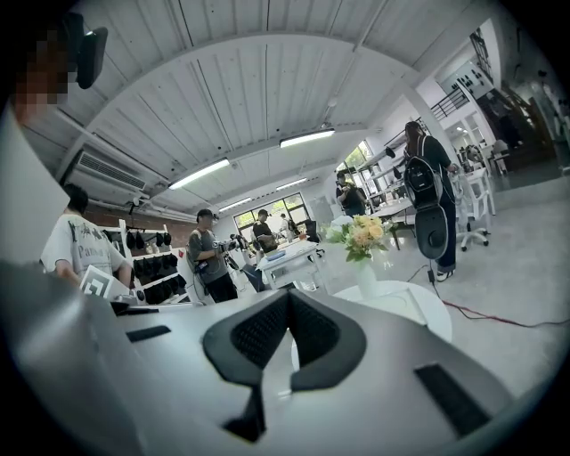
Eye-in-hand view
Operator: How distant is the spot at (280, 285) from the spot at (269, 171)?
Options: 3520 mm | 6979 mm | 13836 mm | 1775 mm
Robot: 3520 mm
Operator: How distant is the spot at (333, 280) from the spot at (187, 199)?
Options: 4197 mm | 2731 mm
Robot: 4197 mm
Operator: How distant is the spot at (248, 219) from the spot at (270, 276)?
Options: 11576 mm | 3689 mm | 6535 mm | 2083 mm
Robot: 3689 mm
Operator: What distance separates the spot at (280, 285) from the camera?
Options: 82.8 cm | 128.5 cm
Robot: 128.5 cm
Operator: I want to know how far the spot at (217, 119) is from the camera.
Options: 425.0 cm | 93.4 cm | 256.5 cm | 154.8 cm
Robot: 154.8 cm
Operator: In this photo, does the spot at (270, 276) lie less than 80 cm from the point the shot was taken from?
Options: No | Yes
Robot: No
